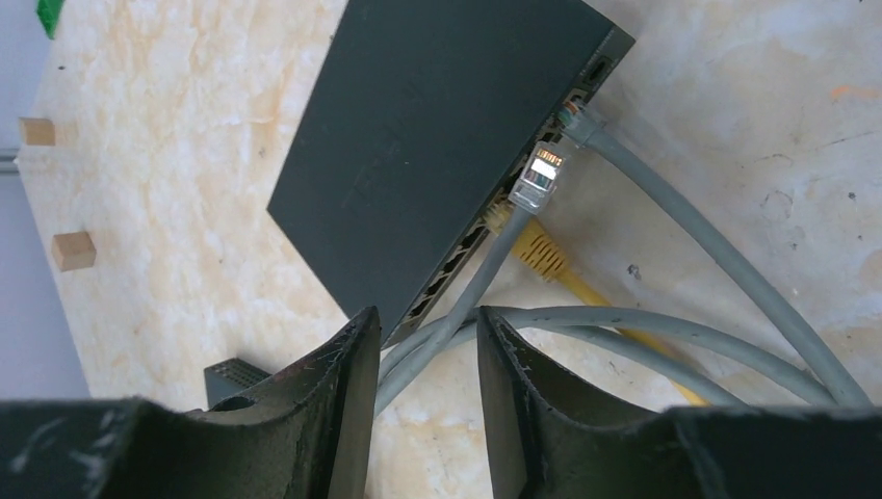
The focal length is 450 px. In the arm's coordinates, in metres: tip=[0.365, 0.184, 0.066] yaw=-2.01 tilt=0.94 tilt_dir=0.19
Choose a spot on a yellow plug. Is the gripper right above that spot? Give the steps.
Yellow plug: pixel (537, 250)
Going straight down, the gripper lands at: (505, 287)
Offset right in the picture ≈ 0.021 m
Offset up in the picture ≈ 0.020 m
Picture right, in the arm's axes = (cos(yaw), sin(yaw)) = (cos(-2.01), sin(-2.01)) = (-0.425, -0.905)
Picture up, in the arm's axes = (-sin(yaw), cos(yaw)) = (0.905, -0.425)
Move = offset right * picture right + offset up * picture up = 0.021 * (-0.425, -0.905) + 0.020 * (0.905, -0.425) = (0.009, -0.028) m
Target = tip + move = (0.365, 0.184) + (0.009, -0.028) = (0.374, 0.156) m
Distance to move = sqrt(0.009^2 + (-0.028)^2) = 0.029 m
Lined up (within 0.02 m)? 0.029 >= 0.02, so no
